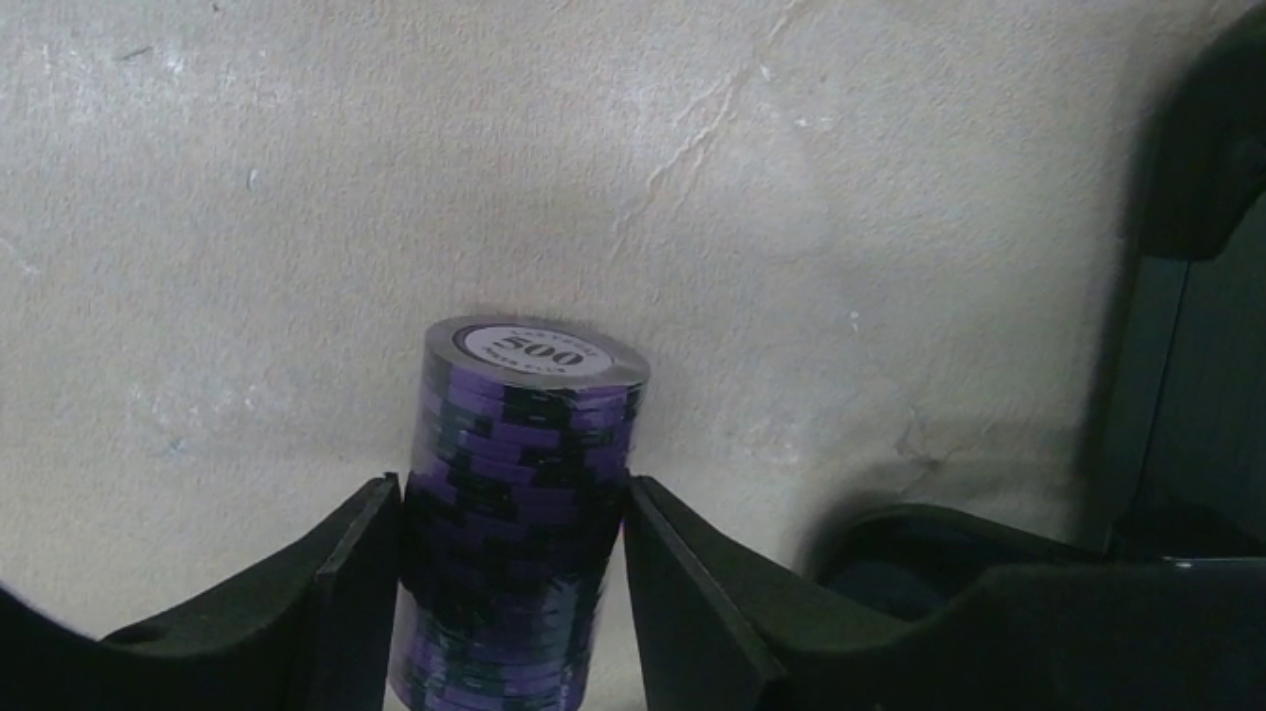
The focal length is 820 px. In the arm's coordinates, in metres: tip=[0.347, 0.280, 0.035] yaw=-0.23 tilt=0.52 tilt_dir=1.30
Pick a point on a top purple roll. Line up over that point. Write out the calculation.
Top purple roll: at (503, 352)
Where the gripper would land: (513, 489)
Gap right in the picture: about -0.002 m
Gap up in the picture: about 0.027 m
Picture right, in the arm's axes = (cos(yaw), sin(yaw)) = (cos(-0.23), sin(-0.23)) = (0.974, -0.228)
Picture up, in the arm's axes = (-sin(yaw), cos(yaw)) = (0.228, 0.974)
Move = gap right * picture right + gap up * picture up = -0.002 * (0.974, -0.228) + 0.027 * (0.228, 0.974) = (0.004, 0.027) m
New position = tip + move = (0.347, 0.280) + (0.004, 0.027) = (0.351, 0.307) m
Length of the move = sqrt(0.004^2 + 0.027^2) = 0.027 m
Lined up before moving (within 0.02 m)? 0.027 >= 0.02, so no
